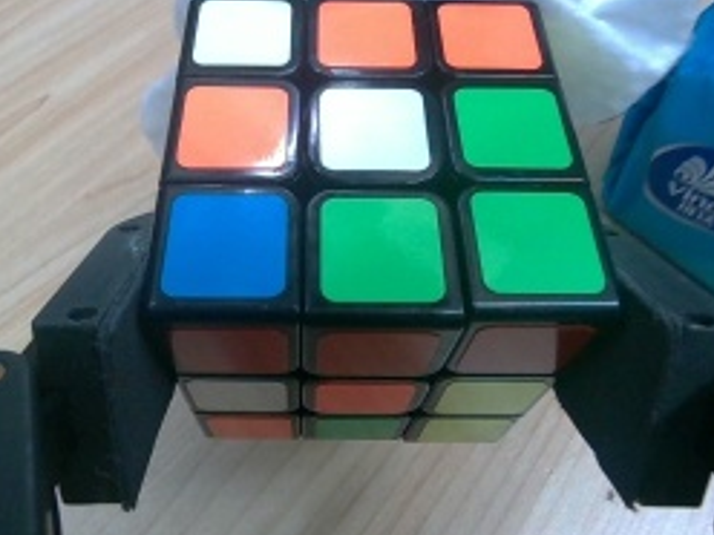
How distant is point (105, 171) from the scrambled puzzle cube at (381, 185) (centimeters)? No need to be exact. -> 18
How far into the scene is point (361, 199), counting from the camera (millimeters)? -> 71
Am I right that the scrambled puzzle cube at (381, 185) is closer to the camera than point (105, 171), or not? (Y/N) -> Y
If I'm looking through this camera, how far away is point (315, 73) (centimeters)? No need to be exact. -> 8
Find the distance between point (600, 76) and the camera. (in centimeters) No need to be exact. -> 11
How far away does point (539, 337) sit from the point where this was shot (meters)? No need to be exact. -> 0.07
